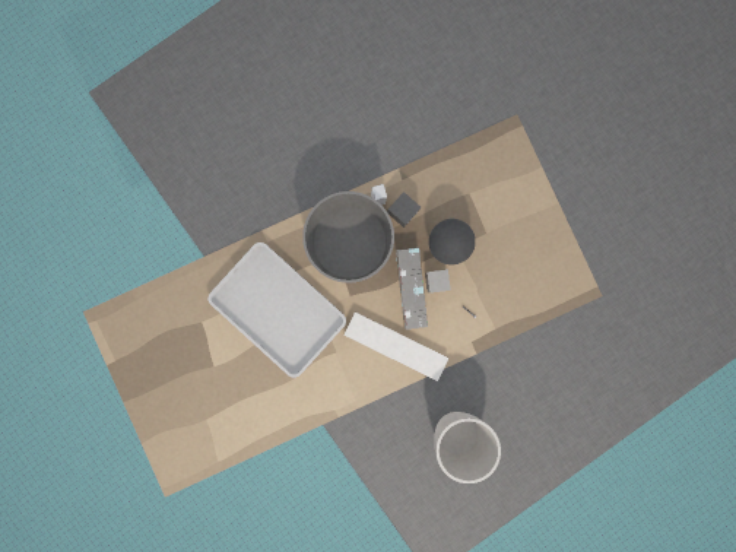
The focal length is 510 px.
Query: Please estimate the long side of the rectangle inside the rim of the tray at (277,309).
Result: 145 millimetres
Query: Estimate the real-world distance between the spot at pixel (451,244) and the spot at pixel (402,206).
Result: 79 millimetres
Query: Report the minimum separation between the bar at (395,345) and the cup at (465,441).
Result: 42 millimetres
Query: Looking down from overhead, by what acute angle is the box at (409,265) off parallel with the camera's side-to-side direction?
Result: 84 degrees
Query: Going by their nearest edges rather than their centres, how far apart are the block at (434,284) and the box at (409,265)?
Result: 6 millimetres
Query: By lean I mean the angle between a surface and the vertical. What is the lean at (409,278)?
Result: 90 degrees
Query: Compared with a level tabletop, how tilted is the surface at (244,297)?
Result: 0 degrees
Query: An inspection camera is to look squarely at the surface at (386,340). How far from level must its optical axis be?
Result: 90 degrees
